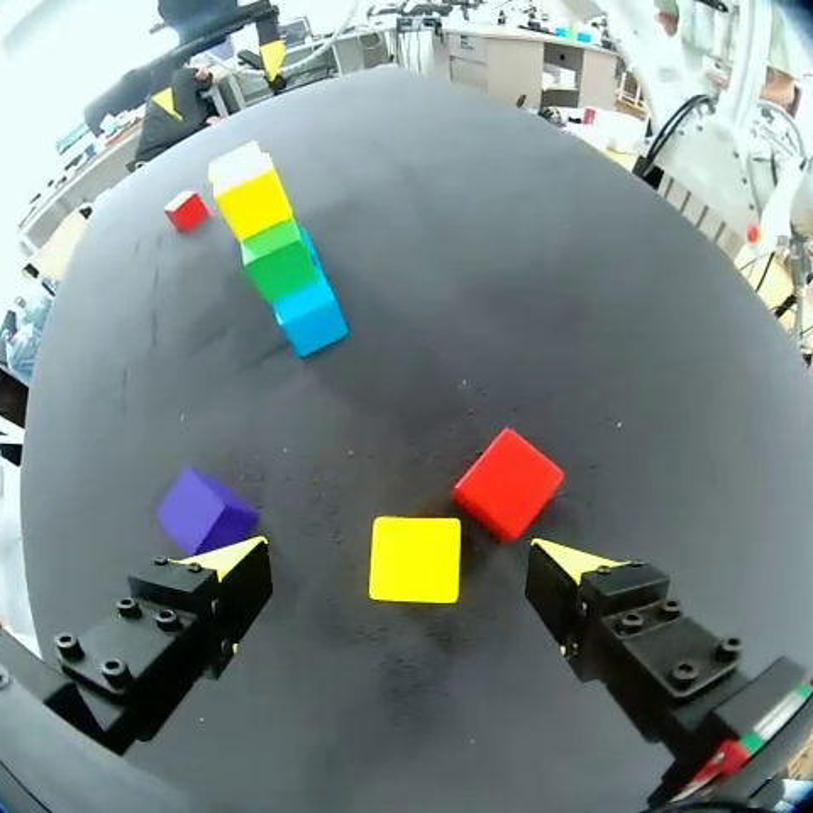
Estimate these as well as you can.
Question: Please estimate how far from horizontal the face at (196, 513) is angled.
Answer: 1°.

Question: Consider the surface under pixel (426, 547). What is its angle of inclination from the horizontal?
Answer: 2°.

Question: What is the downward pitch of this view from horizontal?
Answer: 65°.

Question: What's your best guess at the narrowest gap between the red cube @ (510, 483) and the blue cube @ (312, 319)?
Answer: 9.9 centimeters.

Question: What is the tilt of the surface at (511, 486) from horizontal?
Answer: 1°.

